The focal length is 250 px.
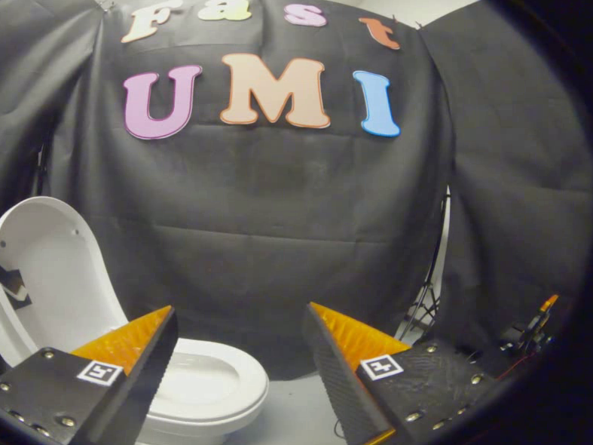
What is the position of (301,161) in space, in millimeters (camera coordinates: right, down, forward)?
(20, -225, 776)

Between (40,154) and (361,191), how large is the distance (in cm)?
119.6

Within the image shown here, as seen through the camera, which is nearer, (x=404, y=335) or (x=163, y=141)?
(x=163, y=141)

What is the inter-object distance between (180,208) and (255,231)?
266 millimetres

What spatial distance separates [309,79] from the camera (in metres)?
0.740

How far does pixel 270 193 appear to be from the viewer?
781 millimetres

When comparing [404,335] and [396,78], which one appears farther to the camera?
[404,335]

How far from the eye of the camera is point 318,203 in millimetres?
800

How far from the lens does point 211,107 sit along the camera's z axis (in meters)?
0.720

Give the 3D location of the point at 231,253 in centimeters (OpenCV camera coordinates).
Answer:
(-21.0, 11.7, 78.9)

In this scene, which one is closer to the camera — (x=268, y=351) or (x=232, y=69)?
(x=232, y=69)

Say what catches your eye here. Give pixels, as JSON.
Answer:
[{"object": "white toilet", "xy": [205, 395]}]

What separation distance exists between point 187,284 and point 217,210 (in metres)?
0.327

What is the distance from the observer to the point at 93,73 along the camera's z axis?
597mm

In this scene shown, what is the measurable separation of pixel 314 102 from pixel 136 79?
698 mm

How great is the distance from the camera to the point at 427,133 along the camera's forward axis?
2.670ft

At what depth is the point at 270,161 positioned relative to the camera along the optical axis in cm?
76.7

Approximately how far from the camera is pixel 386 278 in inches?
34.60
